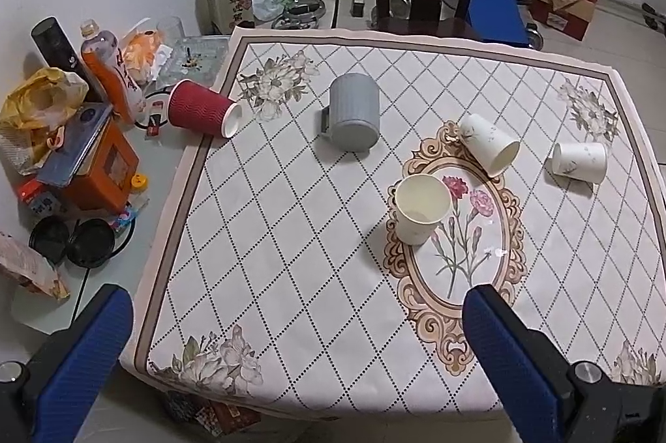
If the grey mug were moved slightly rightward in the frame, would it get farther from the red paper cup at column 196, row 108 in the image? yes
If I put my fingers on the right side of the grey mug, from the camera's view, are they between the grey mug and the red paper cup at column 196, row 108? no
